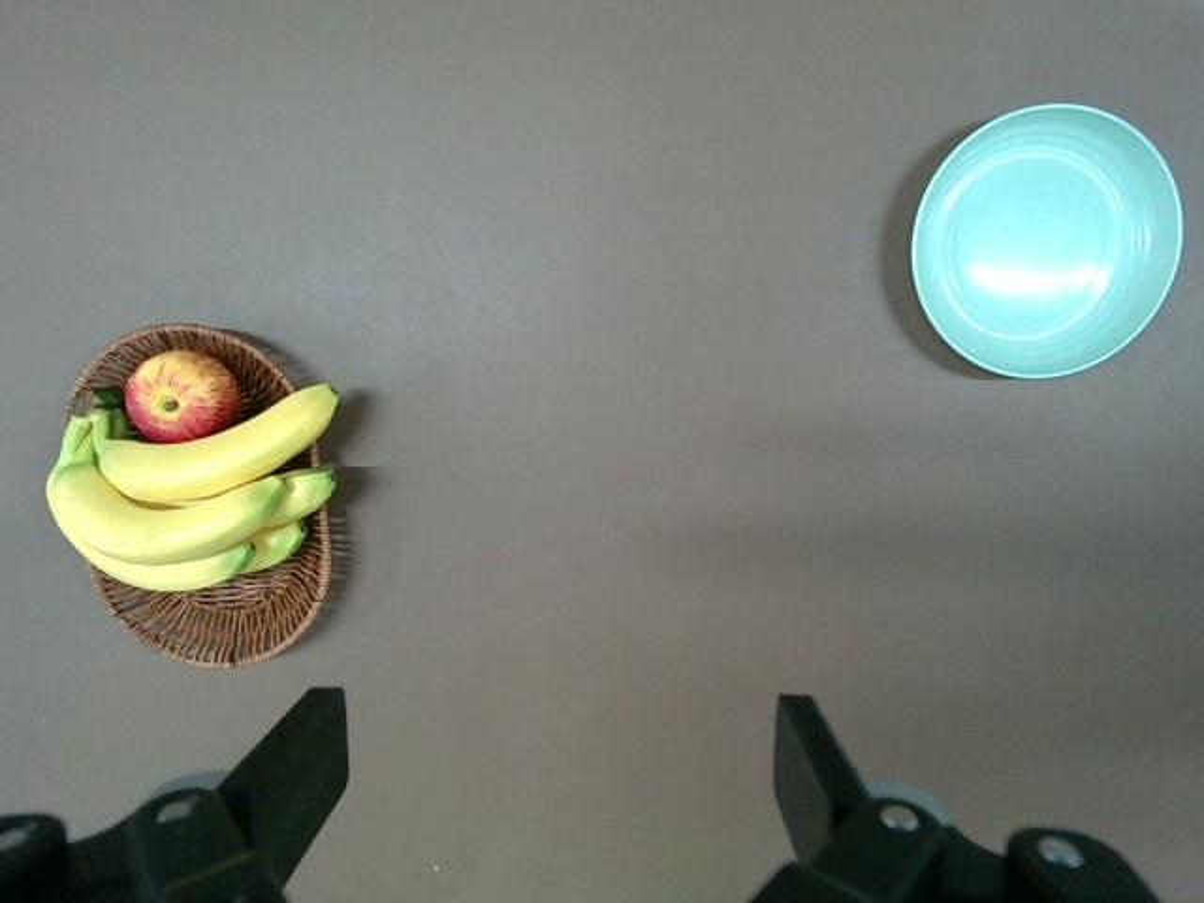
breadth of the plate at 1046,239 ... 19.7 cm
